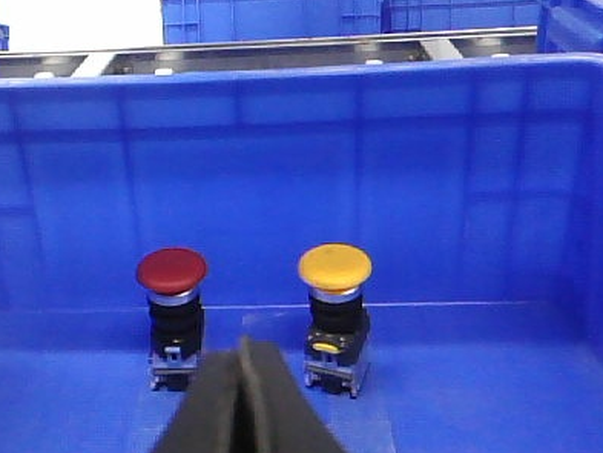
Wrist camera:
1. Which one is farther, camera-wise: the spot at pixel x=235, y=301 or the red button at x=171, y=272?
the spot at pixel x=235, y=301
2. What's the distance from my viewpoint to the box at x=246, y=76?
approximately 0.434 m
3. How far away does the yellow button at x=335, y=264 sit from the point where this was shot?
approximately 0.403 m
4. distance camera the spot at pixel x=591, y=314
approximately 0.461 m
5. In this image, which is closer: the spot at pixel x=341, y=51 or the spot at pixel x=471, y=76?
the spot at pixel x=471, y=76
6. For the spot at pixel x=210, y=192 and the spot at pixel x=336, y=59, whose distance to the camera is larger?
the spot at pixel x=336, y=59
